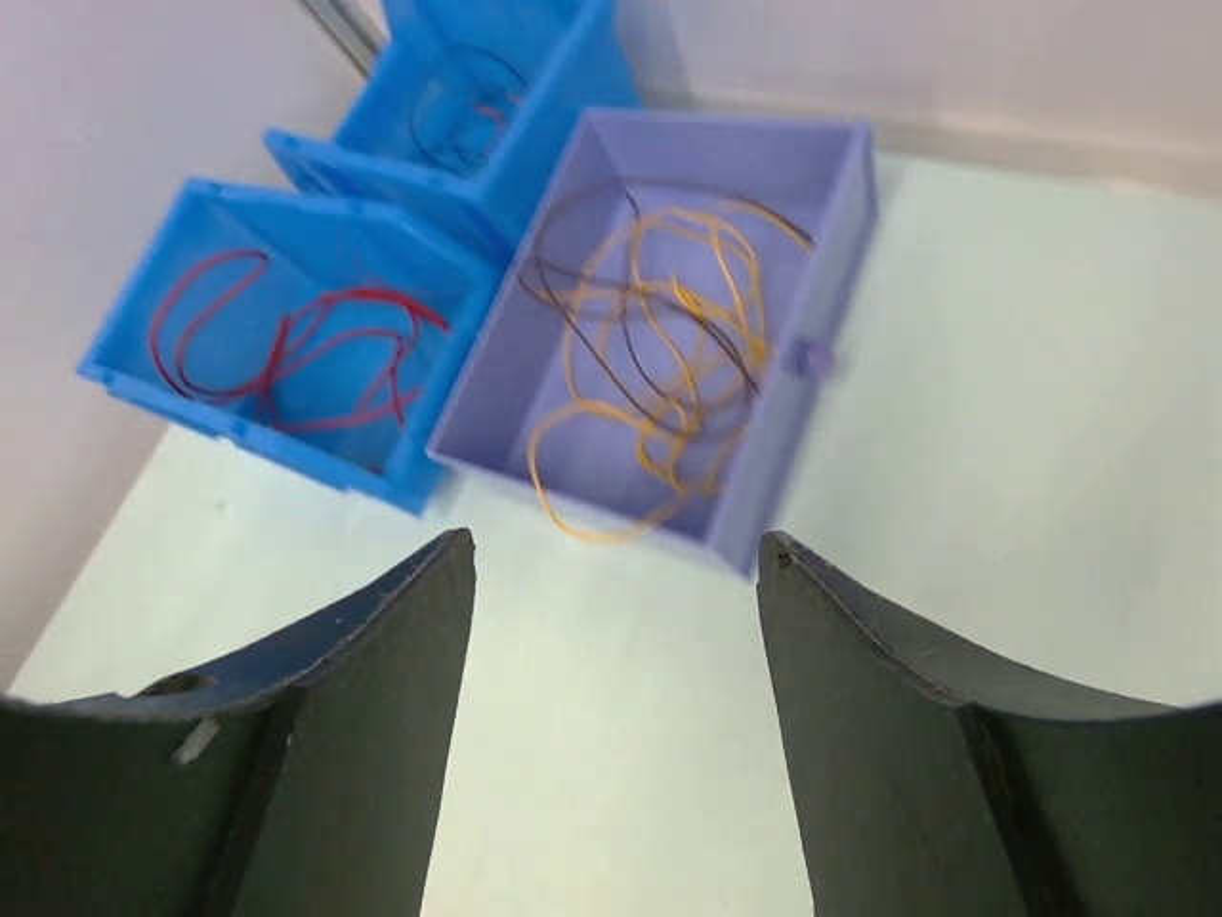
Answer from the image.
Which image direction, right or left, takes a centred tool away from the purple bin at (808,170)?
left

For someone behind the camera facing the same way, is the blue bin at (316,243) on their right-hand side?
no

